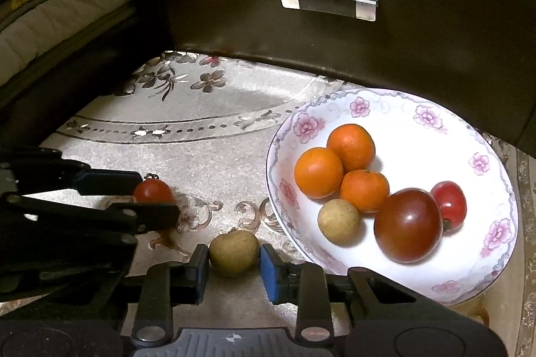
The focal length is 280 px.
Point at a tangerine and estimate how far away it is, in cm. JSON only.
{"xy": [318, 168], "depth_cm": 16.0}
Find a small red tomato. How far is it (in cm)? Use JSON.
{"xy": [448, 196], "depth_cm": 13.3}
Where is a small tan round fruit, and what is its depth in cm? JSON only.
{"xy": [337, 218], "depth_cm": 14.3}
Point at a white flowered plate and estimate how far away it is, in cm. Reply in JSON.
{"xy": [425, 145], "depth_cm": 18.7}
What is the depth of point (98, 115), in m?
0.292
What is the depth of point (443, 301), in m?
0.098
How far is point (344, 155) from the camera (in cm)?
16.8
